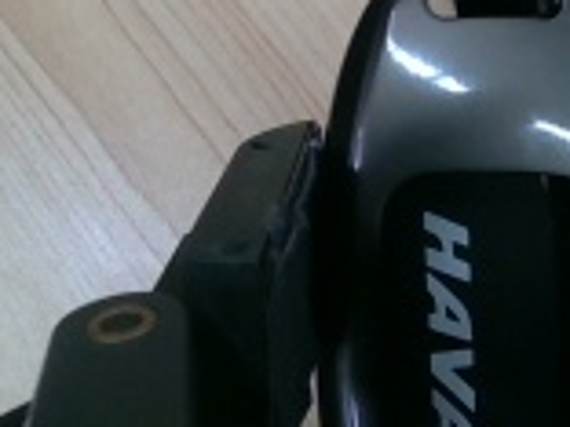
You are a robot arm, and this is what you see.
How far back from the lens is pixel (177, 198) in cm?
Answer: ~16.7 cm
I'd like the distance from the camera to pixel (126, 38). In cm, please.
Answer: ~17.2 cm
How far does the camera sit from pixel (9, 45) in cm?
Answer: ~18.3 cm
